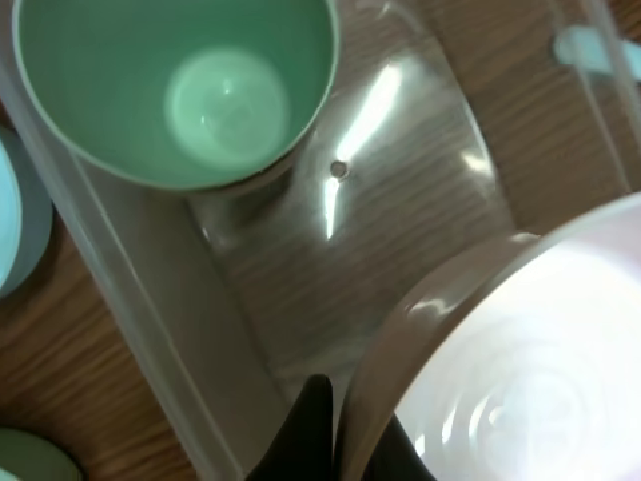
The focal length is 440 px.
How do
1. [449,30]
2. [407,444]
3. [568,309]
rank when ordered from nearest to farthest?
[407,444], [568,309], [449,30]

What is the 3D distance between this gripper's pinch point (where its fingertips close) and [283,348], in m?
0.151

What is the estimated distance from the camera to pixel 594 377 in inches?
4.17

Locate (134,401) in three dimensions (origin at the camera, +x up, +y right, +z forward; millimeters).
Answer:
(-88, -102, 243)

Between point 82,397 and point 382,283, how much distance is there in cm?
17.5

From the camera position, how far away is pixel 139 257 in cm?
15.6

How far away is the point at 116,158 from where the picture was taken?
0.122m

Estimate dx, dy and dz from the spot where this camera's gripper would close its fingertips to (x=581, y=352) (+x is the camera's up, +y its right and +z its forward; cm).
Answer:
(0.6, 6.1, 1.0)

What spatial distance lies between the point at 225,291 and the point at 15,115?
0.129 m

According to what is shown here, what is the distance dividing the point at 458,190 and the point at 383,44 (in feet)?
0.292

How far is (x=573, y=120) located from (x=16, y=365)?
335mm

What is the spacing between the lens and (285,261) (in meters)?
0.239

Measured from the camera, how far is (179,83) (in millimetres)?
181

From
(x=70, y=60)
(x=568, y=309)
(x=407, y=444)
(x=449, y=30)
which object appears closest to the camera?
(x=407, y=444)

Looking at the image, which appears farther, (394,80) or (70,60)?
(394,80)

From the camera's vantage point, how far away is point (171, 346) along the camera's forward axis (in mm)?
152

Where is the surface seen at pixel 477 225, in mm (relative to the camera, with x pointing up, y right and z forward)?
(9, 89, 240)

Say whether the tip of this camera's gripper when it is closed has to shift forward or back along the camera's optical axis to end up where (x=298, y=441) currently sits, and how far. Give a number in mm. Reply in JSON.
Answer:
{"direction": "back", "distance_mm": 30}

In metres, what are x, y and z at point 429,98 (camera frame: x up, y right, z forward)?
(0.078, 0.060, 0.234)

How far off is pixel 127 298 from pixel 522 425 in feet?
0.404

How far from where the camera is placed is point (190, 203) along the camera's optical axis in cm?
23.6

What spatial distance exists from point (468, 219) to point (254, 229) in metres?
0.119

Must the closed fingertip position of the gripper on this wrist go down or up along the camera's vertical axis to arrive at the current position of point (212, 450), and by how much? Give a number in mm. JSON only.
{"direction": "down", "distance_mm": 37}

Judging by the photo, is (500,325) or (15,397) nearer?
(500,325)

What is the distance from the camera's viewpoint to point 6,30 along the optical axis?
0.442 feet

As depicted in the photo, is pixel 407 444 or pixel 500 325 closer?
pixel 407 444

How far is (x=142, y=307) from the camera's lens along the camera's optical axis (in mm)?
147
